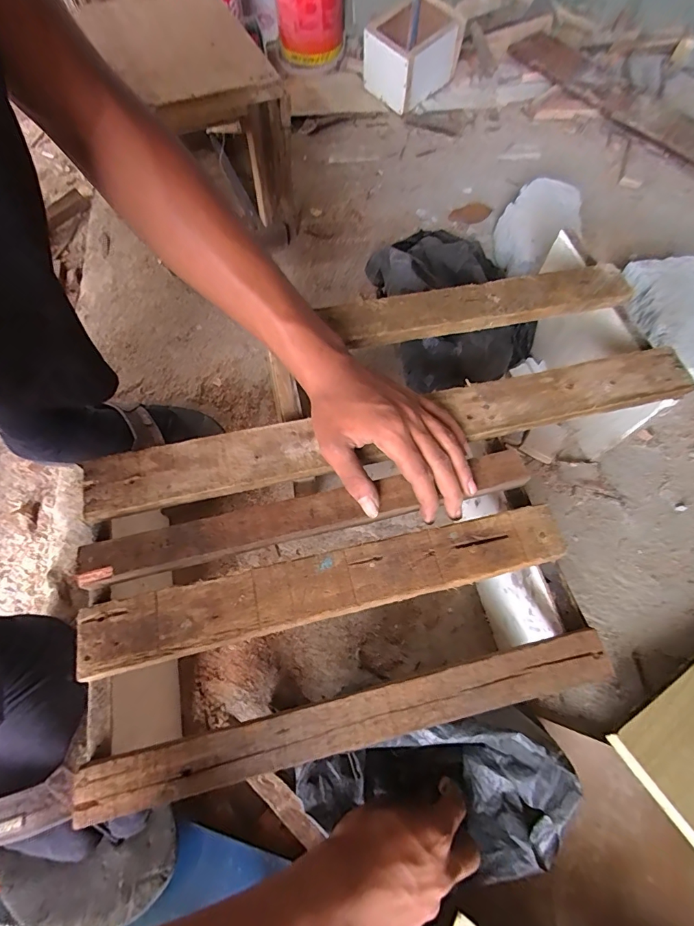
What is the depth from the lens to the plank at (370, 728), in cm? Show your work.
Edges: (72, 799), (604, 653)
Real size parallel to the image plane ≈ 36.8 cm
Apparent size = √((604 − 72)² + (799 − 653)²) = 552 px
Focal length ≈ 420 px
Depth = focal length × real size ÷ apparent size = 420 × 36.8 ÷ 552 = 28.0 cm
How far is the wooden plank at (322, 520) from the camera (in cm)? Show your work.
Edges: (75, 571), (522, 463)
Real size parallel to the image plane ≈ 37.3 cm
Apparent size = √((522 − 75)² + (571 − 463)²) = 460 px
Depth = focal length × real size ÷ apparent size = 420 × 37.3 ÷ 460 = 34.1 cm
